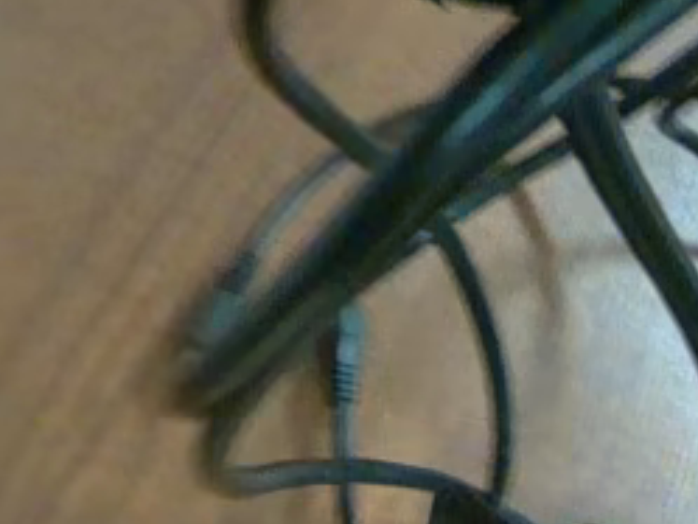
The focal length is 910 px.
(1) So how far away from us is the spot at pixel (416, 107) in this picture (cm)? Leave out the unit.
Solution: 34.5
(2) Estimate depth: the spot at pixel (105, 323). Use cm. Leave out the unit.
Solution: 29.7
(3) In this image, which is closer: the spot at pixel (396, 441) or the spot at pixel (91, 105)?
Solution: spot at pixel (396, 441)
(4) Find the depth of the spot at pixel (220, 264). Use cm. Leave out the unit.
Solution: 31.0
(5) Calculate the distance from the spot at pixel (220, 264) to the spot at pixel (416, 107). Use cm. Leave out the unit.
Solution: 9.7
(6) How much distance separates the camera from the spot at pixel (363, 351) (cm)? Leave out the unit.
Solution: 29.9
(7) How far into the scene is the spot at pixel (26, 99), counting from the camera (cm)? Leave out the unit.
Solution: 33.5
